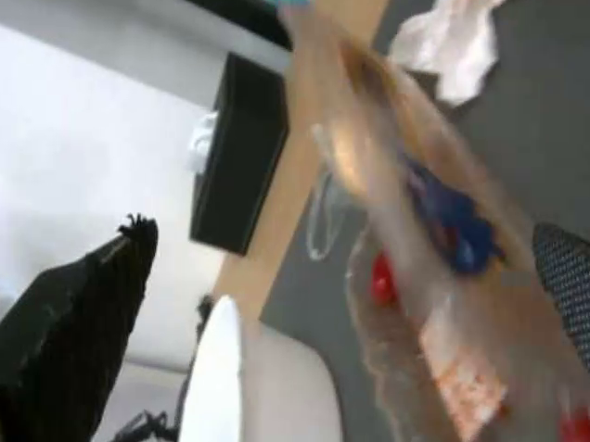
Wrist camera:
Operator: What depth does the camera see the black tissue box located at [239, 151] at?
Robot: Around 26.7 in.
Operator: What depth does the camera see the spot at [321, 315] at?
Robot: Around 17.0 in.
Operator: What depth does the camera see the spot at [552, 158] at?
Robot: Around 8.4 in.
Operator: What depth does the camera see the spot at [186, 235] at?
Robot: Around 36.0 in.
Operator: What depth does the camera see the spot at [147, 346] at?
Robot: Around 42.6 in.
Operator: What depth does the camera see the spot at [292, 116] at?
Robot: Around 25.9 in.
